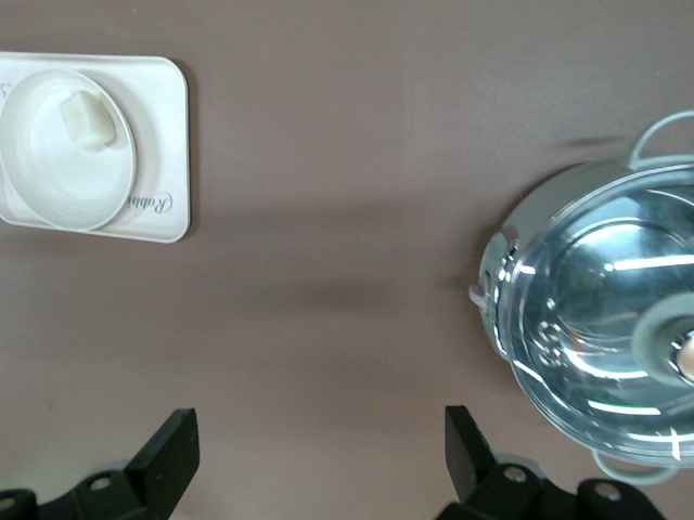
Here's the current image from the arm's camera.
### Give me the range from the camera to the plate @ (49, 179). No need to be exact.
~561 mm

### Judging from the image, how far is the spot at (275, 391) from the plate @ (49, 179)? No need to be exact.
~419 mm

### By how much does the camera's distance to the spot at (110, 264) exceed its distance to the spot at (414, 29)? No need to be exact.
~149 mm

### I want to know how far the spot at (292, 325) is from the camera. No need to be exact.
~533 mm

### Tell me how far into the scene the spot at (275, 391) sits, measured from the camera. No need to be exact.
~561 mm

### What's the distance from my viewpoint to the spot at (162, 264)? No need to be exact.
~555 mm

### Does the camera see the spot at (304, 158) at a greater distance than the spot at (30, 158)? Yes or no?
No

